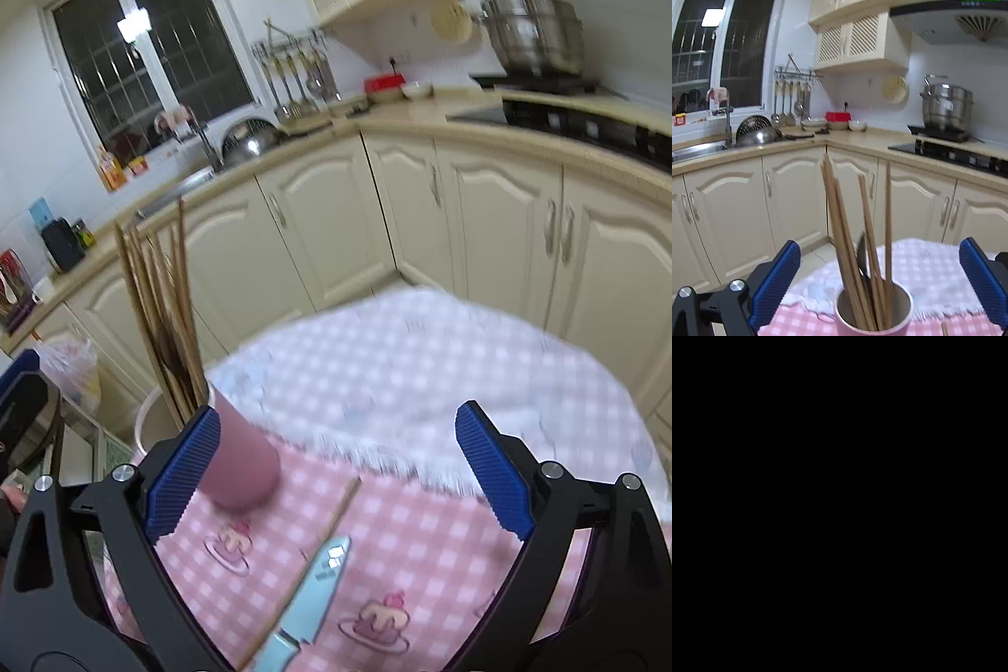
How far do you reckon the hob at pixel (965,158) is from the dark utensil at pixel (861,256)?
80.7 centimetres
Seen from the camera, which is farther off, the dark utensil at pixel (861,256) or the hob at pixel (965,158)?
The hob
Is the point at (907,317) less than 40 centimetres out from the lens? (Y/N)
Y
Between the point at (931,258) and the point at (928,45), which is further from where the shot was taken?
The point at (928,45)
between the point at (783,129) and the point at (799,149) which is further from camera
The point at (783,129)
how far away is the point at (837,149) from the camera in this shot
124.8 centimetres
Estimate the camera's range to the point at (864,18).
122.9 centimetres
